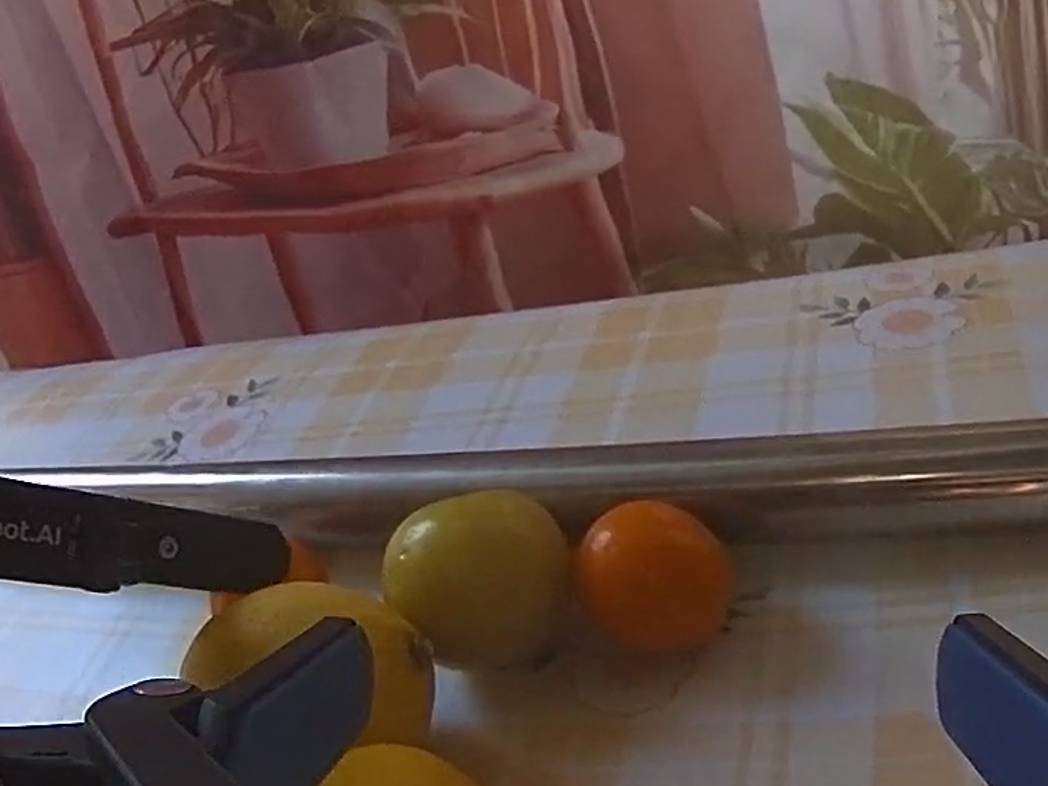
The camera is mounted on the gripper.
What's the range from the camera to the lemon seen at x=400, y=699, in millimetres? 211 mm
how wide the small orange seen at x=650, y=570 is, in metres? 0.038 m
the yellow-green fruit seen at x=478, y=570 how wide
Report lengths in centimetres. 4.5 cm
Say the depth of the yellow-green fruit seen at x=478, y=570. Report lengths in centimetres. 23.8 cm
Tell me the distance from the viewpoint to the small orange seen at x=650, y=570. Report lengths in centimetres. 23.8 cm
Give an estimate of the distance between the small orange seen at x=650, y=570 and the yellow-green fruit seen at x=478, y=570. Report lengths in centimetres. 4.0 cm
